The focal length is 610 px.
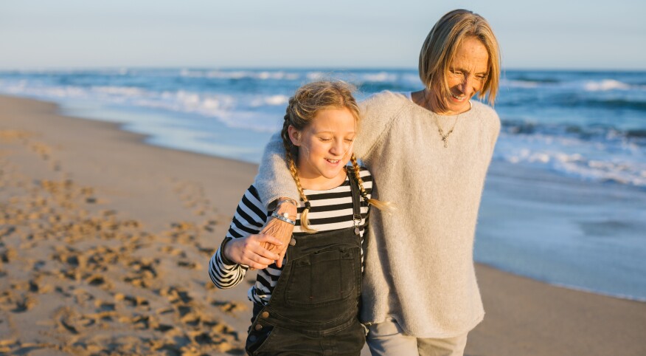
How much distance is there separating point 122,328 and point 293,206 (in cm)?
247

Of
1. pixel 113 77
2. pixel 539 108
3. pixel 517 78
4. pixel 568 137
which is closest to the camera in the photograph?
pixel 568 137

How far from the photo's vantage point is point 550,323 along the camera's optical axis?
4.26 meters

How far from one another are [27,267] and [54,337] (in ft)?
4.46

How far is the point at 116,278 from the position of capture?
186 inches

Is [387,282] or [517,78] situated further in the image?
[517,78]

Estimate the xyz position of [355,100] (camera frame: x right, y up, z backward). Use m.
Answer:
(0.11, 0.27, -2.13)

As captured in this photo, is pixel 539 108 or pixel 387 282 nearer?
pixel 387 282

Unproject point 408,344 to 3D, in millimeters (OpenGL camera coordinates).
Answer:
(313, -611, -2240)

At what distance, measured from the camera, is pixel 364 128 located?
7.19 feet

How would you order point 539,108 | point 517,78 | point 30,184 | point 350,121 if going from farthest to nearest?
point 517,78, point 539,108, point 30,184, point 350,121

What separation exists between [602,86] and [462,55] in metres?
30.1

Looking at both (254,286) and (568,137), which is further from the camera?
(568,137)

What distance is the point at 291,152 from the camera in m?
2.15

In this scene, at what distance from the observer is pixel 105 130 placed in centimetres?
1371

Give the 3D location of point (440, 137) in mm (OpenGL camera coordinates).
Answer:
(427, 149, -2213)

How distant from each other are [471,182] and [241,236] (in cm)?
86

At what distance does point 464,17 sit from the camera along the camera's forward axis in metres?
2.06

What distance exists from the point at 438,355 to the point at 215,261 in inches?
36.2

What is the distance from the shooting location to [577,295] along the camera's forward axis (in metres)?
4.66

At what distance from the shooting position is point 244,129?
14.7m

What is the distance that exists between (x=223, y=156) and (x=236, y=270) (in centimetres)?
839

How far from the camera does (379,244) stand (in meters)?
2.23
